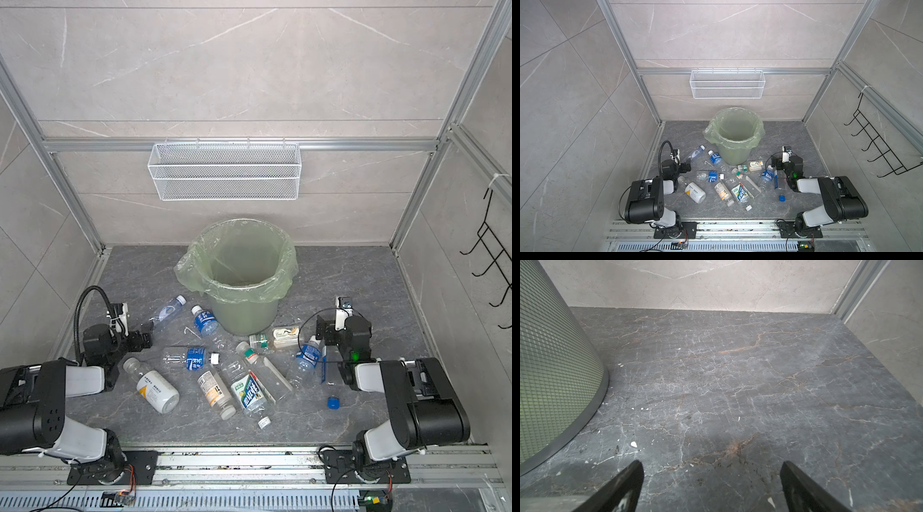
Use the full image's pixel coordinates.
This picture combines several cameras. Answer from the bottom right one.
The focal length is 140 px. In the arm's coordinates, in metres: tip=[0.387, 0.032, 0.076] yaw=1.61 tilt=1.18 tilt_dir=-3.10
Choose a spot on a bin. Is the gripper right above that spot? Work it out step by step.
Bin: pixel (552, 368)
Spot straight below the gripper: (711, 484)
Gap right in the picture ≈ -0.166 m
Gap up in the picture ≈ 0.089 m
Picture right, in the arm's axes = (cos(yaw), sin(yaw)) = (cos(1.61), sin(1.61)) = (-0.039, 0.999)
Picture up, in the arm's axes = (-sin(yaw), cos(yaw)) = (-0.999, -0.039)
Move = gap right × picture right + gap up × picture up = -0.166 × (-0.039, 0.999) + 0.089 × (-0.999, -0.039) = (-0.082, -0.169) m
New position = tip + move = (0.387, 0.032) + (-0.082, -0.169) = (0.305, -0.137) m
Length of the move = √((-0.082)² + (-0.169)²) = 0.188 m
Lined up (within 0.02 m)? 0.188 ≥ 0.02, so no
